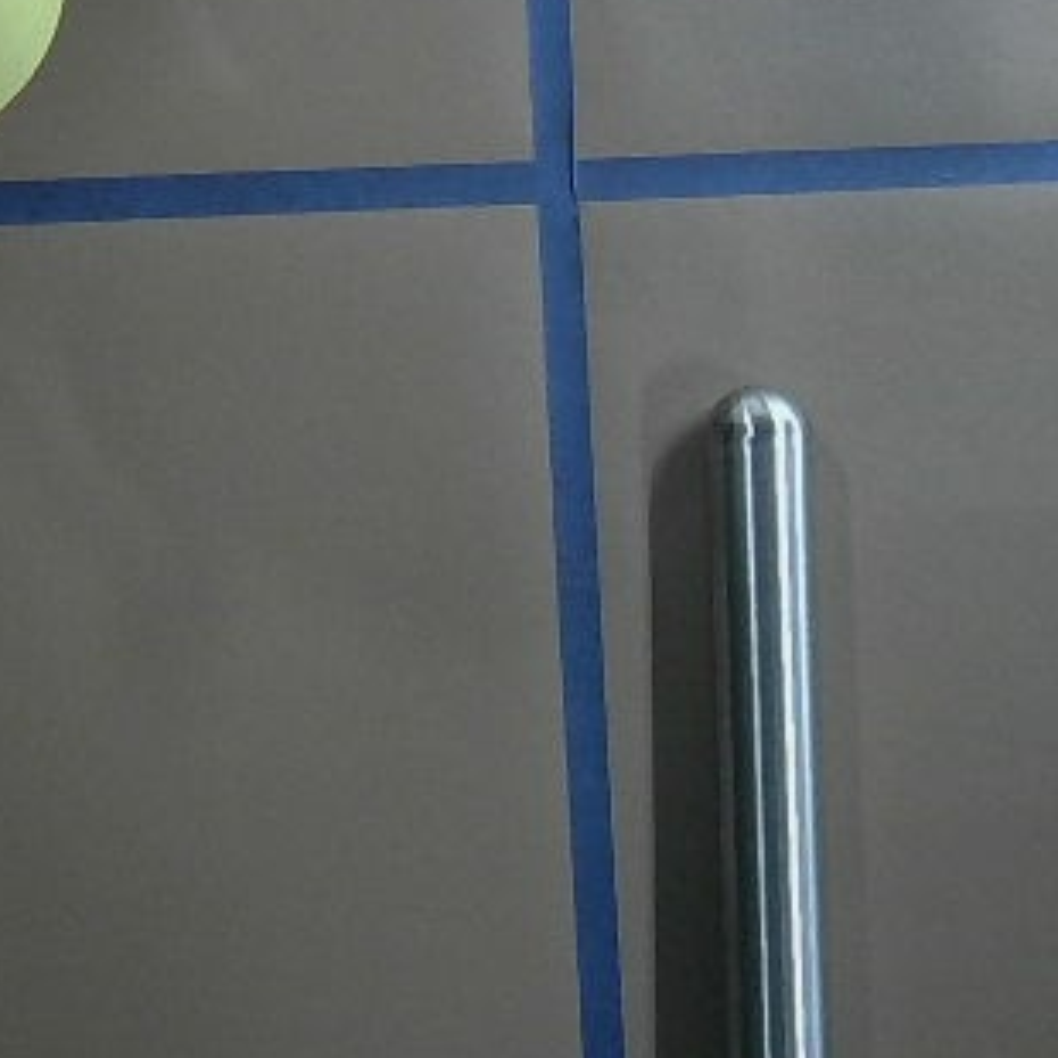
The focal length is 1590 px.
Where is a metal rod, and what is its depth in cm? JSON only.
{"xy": [762, 575], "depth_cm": 35.6}
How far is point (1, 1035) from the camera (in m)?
0.356
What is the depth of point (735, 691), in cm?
35.9
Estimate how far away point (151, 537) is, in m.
0.358
